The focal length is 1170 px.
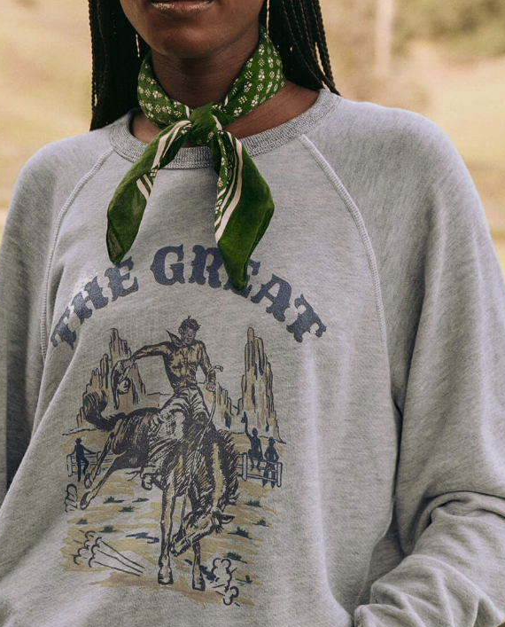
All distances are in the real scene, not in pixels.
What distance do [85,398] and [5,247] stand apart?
0.84ft

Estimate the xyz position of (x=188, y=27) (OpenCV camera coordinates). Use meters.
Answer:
(-0.06, -0.27, 1.14)

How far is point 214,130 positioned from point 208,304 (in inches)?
6.8

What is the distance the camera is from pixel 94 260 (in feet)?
3.83

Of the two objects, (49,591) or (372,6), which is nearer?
(49,591)

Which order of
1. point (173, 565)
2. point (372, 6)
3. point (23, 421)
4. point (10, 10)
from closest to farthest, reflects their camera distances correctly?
point (173, 565)
point (23, 421)
point (372, 6)
point (10, 10)

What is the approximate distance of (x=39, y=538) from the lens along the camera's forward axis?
1.15m

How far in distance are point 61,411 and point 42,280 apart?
18cm

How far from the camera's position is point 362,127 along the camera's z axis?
116cm

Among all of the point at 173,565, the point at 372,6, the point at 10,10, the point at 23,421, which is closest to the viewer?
the point at 173,565

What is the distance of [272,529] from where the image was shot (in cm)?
105

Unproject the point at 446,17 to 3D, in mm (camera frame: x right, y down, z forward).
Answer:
(6318, -9602, 39156)

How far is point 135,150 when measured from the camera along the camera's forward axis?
125 cm

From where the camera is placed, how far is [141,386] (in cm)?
110

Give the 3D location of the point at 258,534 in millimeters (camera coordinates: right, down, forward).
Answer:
(5, 200, 1048)

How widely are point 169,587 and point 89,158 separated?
0.48m

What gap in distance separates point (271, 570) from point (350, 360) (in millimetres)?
211

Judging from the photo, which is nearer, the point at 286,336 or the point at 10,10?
the point at 286,336

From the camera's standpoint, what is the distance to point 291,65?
4.09 feet

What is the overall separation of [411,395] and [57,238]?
16.1 inches

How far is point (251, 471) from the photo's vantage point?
1.06 m

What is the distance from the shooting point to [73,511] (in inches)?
44.0
